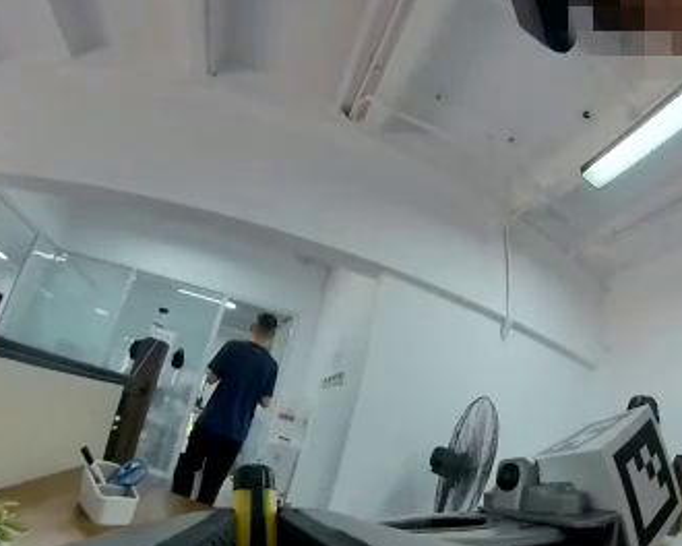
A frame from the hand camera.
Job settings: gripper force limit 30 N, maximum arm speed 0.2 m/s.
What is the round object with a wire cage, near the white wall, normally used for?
Moving air to cool people

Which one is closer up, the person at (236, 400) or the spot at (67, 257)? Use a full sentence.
Between the person at (236, 400) and the spot at (67, 257), the one more in the foreground is the person at (236, 400).

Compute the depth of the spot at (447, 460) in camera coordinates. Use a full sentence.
The spot at (447, 460) has a depth from the camera of 4.8 ft.

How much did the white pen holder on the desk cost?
Can't tell from the photo

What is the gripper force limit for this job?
30 N

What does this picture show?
A tilted view of a white-walled room with glass panels, where someone in dark clothes stands facing away beyond a desk holding a white pen holder, with a fan and a box bearing a black-and-white marker to the right.

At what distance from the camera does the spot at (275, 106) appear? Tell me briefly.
The spot at (275, 106) sits 8.1 ft from the camera.

